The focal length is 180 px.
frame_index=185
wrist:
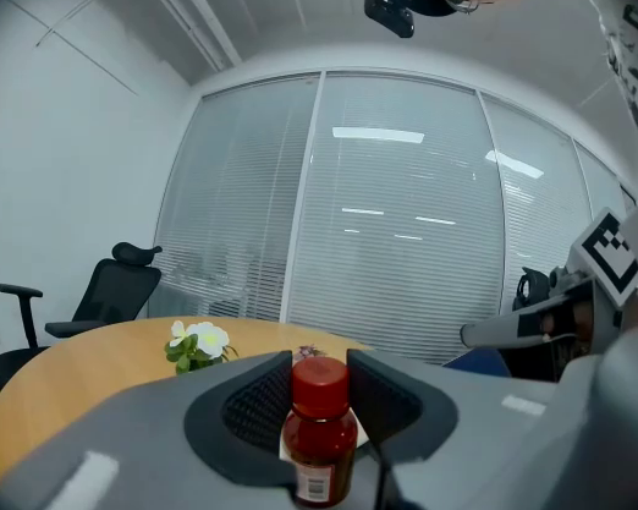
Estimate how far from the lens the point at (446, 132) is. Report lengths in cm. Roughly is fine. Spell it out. eighty-five centimetres
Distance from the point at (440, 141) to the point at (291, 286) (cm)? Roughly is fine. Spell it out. one hundred seventeen centimetres
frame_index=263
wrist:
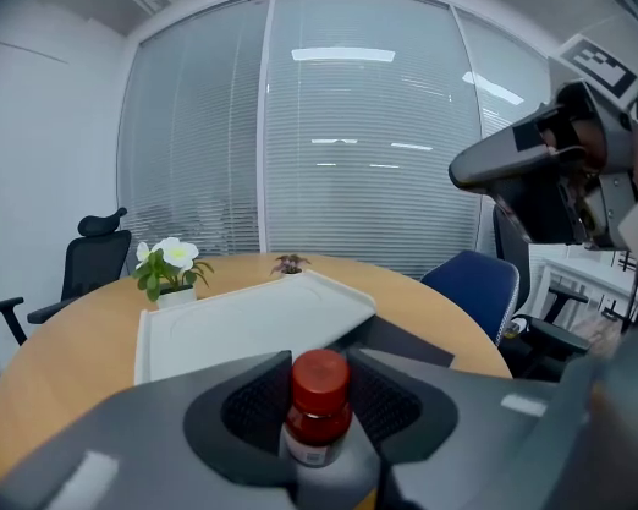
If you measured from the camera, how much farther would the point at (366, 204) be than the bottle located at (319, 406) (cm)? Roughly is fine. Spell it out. seventy-five centimetres
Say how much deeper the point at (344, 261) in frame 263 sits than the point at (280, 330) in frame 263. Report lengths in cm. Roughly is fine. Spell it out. fifty-five centimetres
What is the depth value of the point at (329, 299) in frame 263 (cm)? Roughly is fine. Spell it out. twenty-five centimetres
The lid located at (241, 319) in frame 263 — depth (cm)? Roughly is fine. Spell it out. twenty centimetres
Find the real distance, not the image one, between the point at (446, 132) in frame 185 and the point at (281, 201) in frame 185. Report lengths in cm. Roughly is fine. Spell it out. one hundred six centimetres
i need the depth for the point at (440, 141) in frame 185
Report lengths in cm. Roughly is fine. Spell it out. eighty-five centimetres
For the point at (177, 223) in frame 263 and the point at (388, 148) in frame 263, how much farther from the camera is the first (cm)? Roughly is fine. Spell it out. thirteen centimetres
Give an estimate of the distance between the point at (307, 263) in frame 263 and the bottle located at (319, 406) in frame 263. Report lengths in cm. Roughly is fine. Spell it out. sixty-two centimetres
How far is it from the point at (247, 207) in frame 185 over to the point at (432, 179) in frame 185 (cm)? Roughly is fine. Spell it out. one hundred one centimetres
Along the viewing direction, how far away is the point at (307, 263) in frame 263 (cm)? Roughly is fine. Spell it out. sixty-nine centimetres
